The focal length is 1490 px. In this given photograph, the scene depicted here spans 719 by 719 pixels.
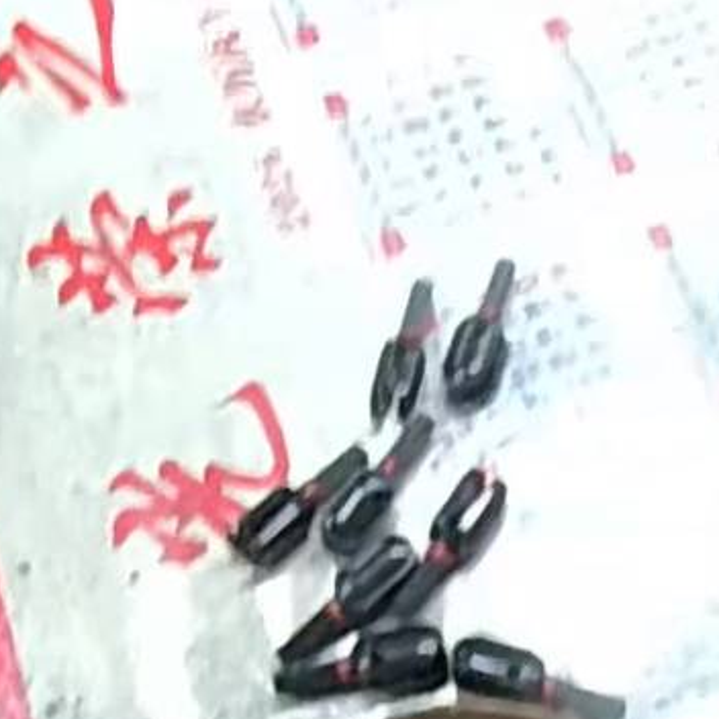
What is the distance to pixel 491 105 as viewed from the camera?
17.87 inches

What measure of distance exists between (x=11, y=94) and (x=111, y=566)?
0.165 meters

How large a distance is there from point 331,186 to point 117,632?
145 mm

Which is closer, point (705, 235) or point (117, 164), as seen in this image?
point (705, 235)

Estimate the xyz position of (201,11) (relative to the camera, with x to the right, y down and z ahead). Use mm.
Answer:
(-49, -110, 490)

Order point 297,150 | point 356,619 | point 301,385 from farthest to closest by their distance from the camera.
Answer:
point 297,150, point 301,385, point 356,619

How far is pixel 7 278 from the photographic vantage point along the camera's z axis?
0.451 m

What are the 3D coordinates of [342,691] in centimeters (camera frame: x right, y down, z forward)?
(-0.4, 8.2, 36.6)

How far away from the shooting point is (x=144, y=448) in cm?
41.4

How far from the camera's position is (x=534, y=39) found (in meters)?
0.463

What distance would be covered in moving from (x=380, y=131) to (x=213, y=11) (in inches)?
2.93

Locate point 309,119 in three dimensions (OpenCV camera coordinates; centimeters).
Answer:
(-1.5, -7.2, 46.1)

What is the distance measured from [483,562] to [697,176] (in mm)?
135

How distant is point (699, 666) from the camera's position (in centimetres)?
35.8

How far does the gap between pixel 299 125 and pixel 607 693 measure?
200 mm

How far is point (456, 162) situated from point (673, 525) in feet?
0.433

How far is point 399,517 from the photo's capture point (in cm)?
38.4

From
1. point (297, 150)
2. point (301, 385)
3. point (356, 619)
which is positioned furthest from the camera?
point (297, 150)

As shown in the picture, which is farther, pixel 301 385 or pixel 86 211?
pixel 86 211

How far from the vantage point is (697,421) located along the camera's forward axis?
393 mm

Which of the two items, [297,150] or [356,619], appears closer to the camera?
[356,619]

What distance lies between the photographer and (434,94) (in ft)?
1.506

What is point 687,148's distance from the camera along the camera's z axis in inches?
17.20
